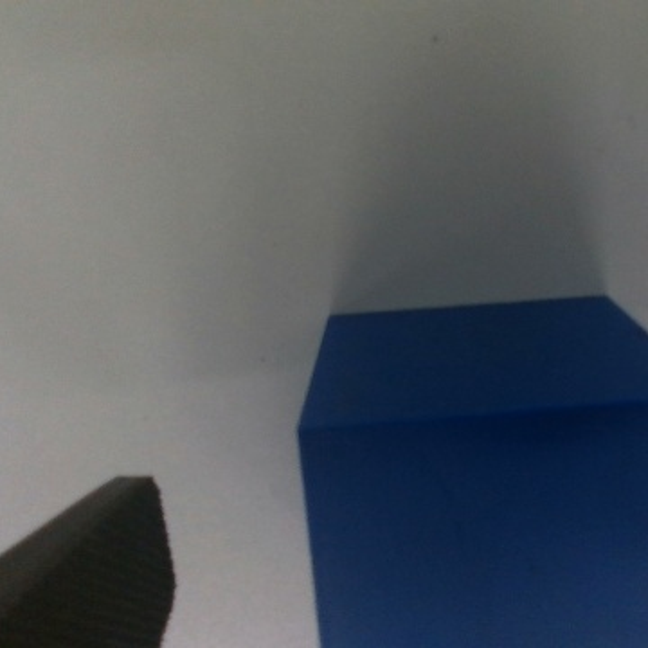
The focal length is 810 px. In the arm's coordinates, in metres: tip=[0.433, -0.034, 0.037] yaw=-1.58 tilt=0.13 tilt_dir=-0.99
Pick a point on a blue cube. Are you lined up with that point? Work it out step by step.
Blue cube: pixel (504, 472)
Going straight down, the gripper lands at: (473, 536)
Gap right in the image ≈ 0.004 m
Gap up in the image ≈ 0.013 m
Image right, in the arm's axes = (cos(yaw), sin(yaw)) = (cos(-1.58), sin(-1.58)) = (-0.009, -1.000)
Image up, in the arm's axes = (-sin(yaw), cos(yaw)) = (1.000, -0.009)
Move = gap right * image right + gap up * image up = 0.004 * (-0.009, -1.000) + 0.013 * (1.000, -0.009) = (0.013, -0.004) m
Goal = tip + move = (0.433, -0.034) + (0.013, -0.004) = (0.446, -0.038) m
Distance to move = sqrt(0.013^2 + (-0.004)^2) = 0.014 m
Lined up (within 0.02 m)? 0.014 < 0.02, so yes
